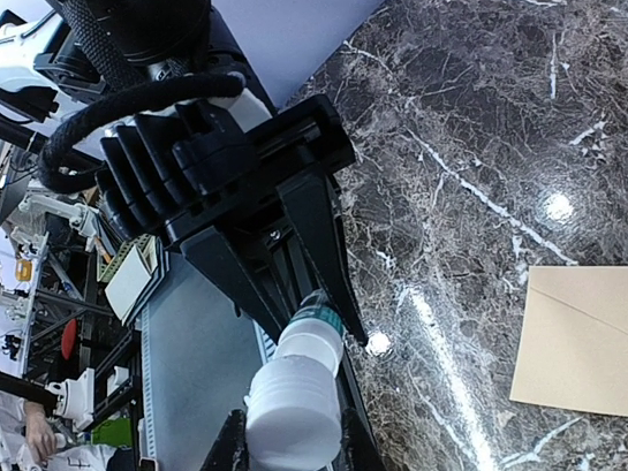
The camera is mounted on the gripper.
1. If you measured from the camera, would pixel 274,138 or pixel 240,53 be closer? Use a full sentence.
Weighing pixel 274,138 against pixel 240,53 for camera distance, the nearer is pixel 274,138.
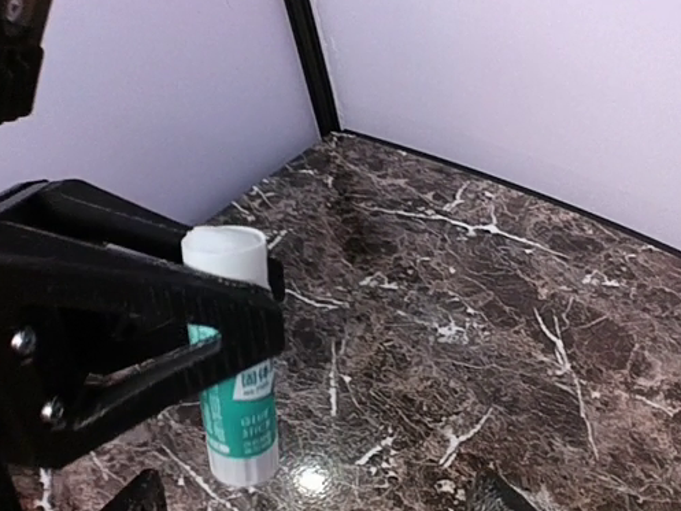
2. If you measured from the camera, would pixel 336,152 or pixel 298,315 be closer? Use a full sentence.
Weighing pixel 336,152 against pixel 298,315 for camera distance, the nearer is pixel 298,315.
